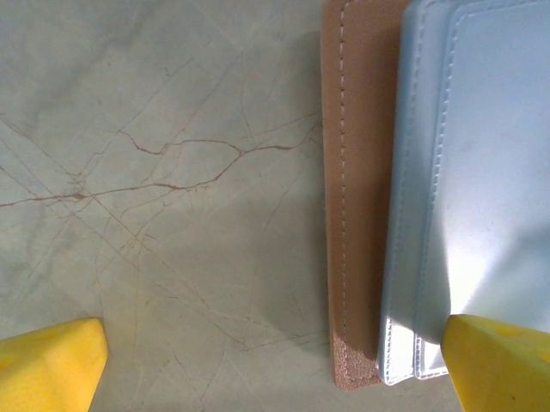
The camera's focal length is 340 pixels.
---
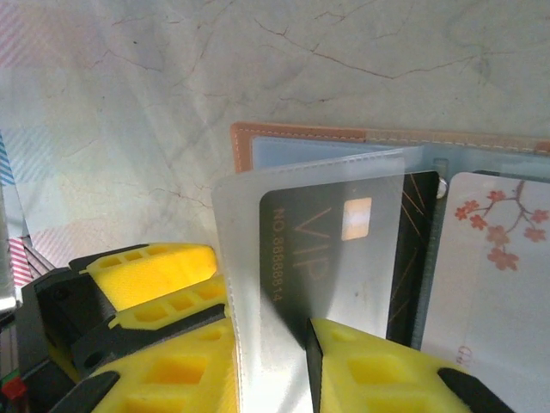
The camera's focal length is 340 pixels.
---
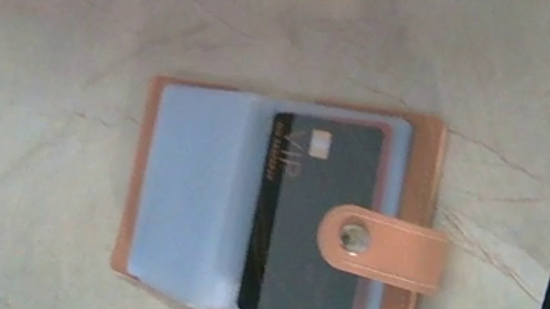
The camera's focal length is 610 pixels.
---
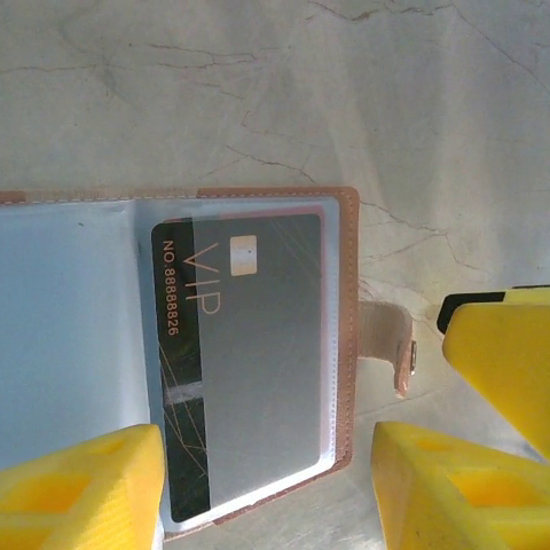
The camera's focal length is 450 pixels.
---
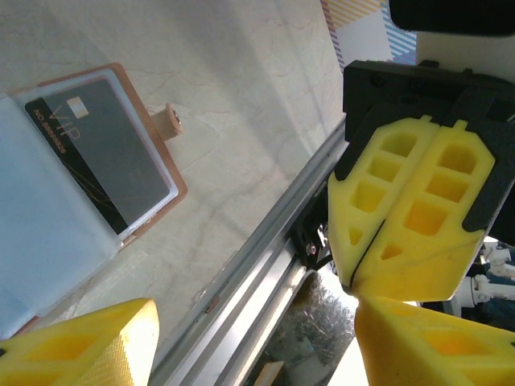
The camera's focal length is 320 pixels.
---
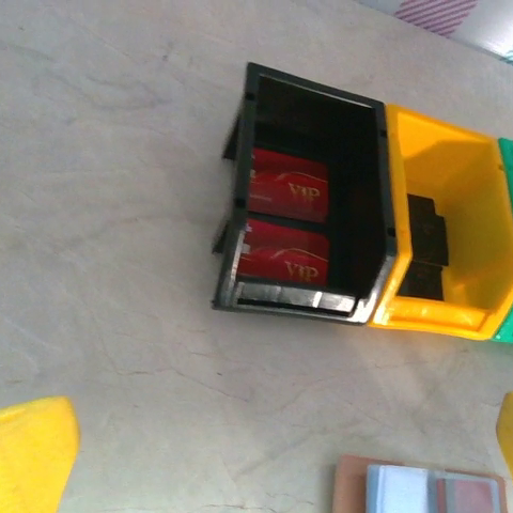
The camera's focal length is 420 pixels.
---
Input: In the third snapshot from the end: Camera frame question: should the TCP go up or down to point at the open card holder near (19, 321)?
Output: up
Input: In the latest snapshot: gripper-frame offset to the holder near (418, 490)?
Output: 98 mm right; 214 mm down; 131 mm forward
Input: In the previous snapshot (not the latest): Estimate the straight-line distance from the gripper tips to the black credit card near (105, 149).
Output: approx. 148 mm
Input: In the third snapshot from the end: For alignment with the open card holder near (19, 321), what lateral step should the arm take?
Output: 52 mm left
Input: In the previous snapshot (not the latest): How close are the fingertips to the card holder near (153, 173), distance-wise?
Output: approx. 152 mm
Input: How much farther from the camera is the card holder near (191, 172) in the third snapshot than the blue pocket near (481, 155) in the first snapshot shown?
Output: 207 mm
